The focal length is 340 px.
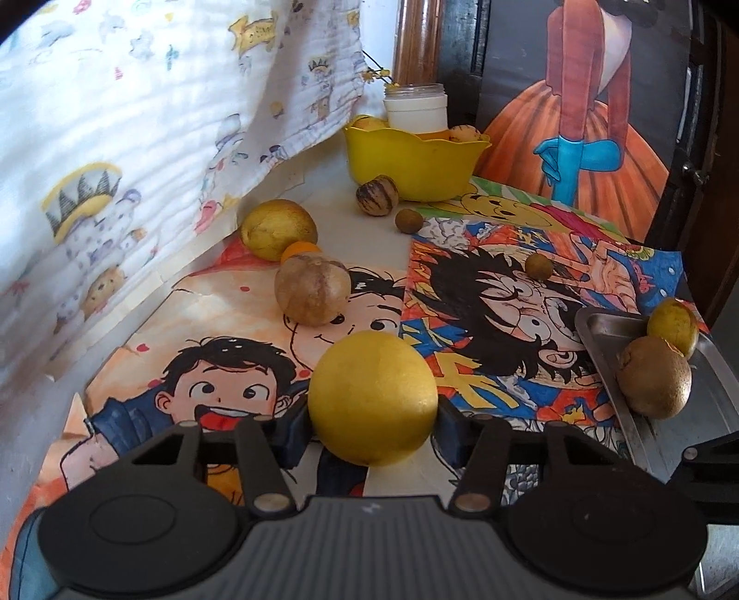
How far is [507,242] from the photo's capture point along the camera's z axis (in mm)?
355

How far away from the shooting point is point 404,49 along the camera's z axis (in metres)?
0.443

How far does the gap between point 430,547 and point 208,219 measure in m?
0.214

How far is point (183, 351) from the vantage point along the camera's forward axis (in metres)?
0.183

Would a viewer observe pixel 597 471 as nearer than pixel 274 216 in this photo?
Yes

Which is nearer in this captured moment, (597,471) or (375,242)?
(597,471)

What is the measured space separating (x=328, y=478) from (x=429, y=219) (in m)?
0.314

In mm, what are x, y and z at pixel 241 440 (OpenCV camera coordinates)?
(-36, 33, 84)

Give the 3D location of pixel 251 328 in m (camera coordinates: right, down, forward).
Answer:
(-0.080, 0.006, 0.216)

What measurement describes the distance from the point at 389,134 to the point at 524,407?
32.4cm

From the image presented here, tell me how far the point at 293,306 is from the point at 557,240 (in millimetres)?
312

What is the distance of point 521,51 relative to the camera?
556 mm

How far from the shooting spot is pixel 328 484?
0.139 metres

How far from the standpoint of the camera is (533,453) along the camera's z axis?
8.7cm

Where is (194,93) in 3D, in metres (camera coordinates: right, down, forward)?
(-0.078, -0.098, 0.110)

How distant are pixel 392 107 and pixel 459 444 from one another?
16.45 inches

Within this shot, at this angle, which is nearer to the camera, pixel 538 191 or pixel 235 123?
pixel 235 123

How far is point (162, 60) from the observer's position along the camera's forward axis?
81mm

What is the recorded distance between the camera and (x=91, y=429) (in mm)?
123

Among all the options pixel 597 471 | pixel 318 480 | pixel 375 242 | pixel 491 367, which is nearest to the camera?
pixel 597 471

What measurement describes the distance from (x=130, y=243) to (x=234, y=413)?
98mm

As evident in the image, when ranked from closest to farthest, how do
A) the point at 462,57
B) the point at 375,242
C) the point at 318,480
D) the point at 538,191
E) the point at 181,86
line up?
the point at 181,86, the point at 318,480, the point at 375,242, the point at 462,57, the point at 538,191

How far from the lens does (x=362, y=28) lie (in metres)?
0.423
